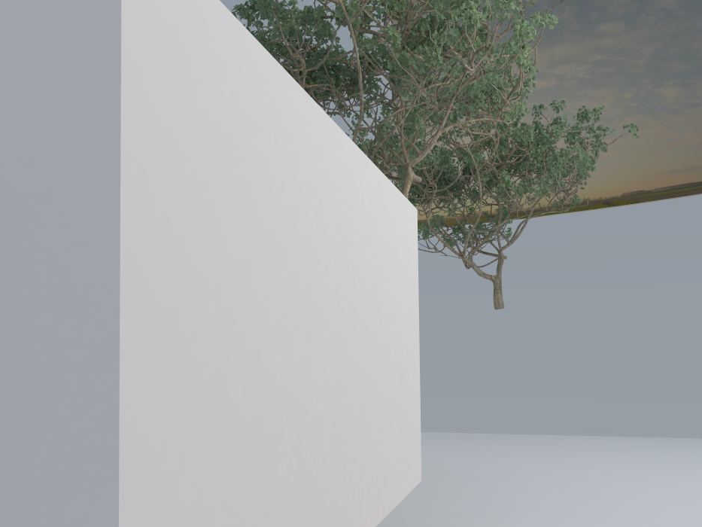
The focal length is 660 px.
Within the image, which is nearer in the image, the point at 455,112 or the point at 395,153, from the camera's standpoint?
the point at 395,153

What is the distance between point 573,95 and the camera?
61.1 ft

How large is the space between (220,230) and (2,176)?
69cm

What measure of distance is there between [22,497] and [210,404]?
0.62 metres

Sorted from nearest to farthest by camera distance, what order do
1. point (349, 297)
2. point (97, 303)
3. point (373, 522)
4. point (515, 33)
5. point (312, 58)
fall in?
point (97, 303)
point (349, 297)
point (373, 522)
point (515, 33)
point (312, 58)

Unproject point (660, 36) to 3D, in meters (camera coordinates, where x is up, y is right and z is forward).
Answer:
(5.72, 7.86, 17.39)

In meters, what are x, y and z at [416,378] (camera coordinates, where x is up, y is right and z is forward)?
(-0.97, 0.55, 5.56)

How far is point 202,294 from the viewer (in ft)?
7.17

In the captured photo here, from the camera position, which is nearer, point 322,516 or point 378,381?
point 322,516

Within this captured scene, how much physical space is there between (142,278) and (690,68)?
18072 mm

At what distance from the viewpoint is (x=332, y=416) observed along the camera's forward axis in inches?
134

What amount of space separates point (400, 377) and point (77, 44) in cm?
359

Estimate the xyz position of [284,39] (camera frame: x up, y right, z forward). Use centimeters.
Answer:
(228, -69, 705)

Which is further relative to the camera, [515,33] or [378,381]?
[515,33]

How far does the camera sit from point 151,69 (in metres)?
1.99

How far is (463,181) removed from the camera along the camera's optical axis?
14401mm

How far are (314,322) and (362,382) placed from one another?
2.94 ft

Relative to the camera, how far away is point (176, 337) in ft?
6.61

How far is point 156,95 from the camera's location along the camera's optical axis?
6.58 ft

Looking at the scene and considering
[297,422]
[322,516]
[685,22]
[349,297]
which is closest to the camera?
[297,422]

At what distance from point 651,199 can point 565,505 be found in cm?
1192

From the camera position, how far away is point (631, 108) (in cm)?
1766

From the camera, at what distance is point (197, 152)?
2.22 m
